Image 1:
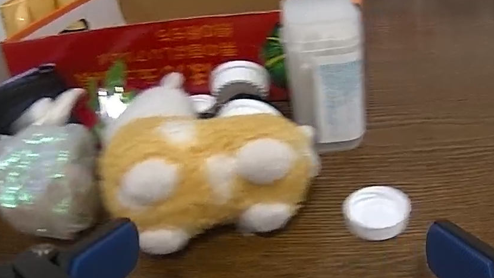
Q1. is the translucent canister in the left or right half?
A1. right

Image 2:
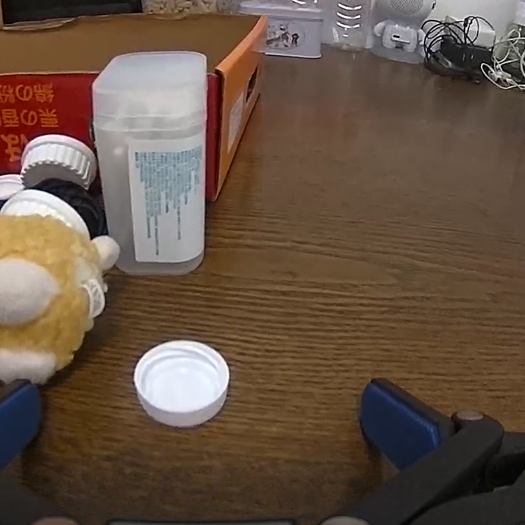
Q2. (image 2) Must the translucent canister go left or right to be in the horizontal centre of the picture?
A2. right

